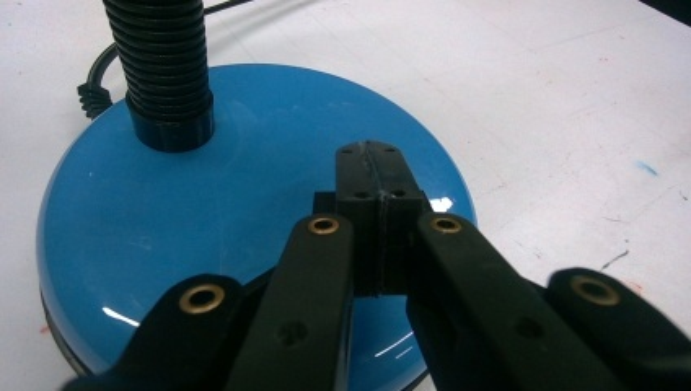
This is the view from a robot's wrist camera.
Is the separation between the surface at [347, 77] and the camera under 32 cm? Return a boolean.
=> True
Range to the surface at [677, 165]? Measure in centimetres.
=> 21.2 cm.
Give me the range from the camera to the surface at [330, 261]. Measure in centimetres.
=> 6.5 cm.
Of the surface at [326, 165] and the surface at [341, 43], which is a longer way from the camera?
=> The surface at [341, 43].
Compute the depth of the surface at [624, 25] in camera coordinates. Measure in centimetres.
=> 35.5 cm.
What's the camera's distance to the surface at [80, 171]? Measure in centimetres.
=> 10.4 cm.
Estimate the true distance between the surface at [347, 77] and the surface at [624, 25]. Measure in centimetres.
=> 33.7 cm.
